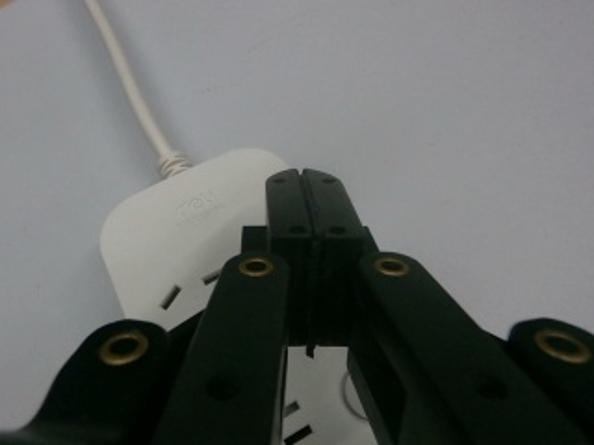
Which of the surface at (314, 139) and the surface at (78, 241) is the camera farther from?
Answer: The surface at (314, 139)
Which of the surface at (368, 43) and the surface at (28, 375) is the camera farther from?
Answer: The surface at (368, 43)
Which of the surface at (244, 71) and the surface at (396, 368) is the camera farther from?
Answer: The surface at (244, 71)
